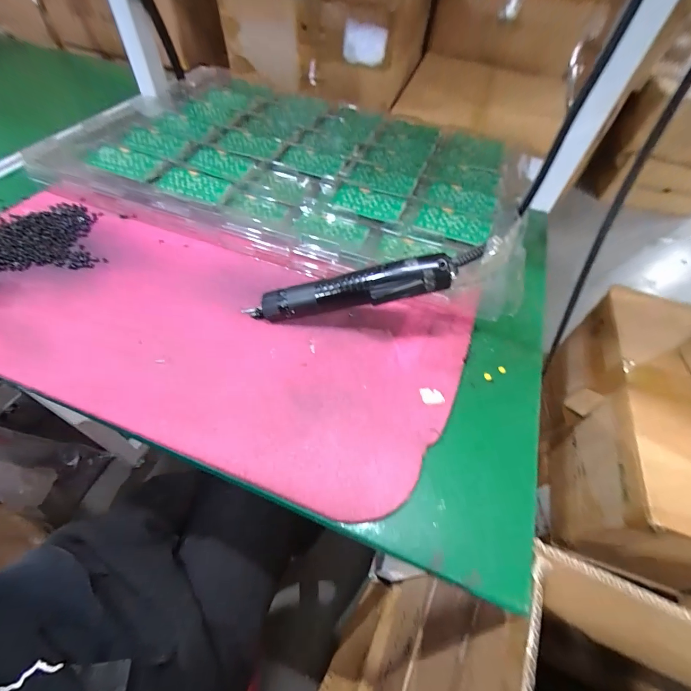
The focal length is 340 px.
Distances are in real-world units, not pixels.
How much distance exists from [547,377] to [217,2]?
1370 mm

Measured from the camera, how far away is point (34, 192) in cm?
48.5

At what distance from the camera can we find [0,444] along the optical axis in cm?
80.1

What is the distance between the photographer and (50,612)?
1.087 feet

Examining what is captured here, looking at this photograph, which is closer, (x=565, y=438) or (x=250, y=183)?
(x=250, y=183)

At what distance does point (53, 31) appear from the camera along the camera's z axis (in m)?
1.208

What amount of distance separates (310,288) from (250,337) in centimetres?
8.4

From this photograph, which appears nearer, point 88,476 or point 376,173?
point 376,173

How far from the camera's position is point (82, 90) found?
90.5 centimetres

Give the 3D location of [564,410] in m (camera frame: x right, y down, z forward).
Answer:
(0.494, 0.146, 0.772)

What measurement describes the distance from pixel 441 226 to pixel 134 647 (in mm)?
565

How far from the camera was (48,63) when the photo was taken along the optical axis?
90.9cm

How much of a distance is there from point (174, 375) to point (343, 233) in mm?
263

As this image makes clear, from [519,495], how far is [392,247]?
304mm

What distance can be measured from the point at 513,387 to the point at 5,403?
1267mm

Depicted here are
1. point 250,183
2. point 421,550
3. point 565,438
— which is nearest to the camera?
point 421,550

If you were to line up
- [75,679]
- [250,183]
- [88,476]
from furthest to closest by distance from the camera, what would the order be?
[88,476] > [250,183] > [75,679]

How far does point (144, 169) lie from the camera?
481mm

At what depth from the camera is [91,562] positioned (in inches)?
15.28

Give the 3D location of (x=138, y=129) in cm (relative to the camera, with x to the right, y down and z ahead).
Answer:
(-32.7, -34.0, 54.2)

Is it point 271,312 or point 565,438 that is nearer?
point 271,312

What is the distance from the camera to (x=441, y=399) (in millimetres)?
336

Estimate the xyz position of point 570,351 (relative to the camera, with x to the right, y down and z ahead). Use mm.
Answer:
(582, 16, 888)
